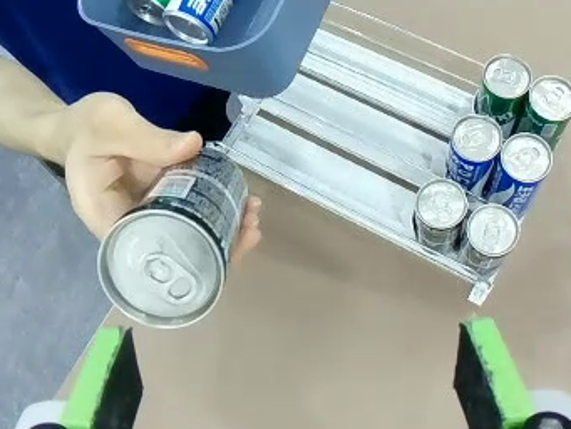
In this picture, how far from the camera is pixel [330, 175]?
73.1cm.
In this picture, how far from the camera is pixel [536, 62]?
72.4cm.
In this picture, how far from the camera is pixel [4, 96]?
49.0cm.
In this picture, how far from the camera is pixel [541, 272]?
65.5cm.
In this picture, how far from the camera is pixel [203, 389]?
69.0cm.
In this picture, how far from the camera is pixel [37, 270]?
174.0cm.
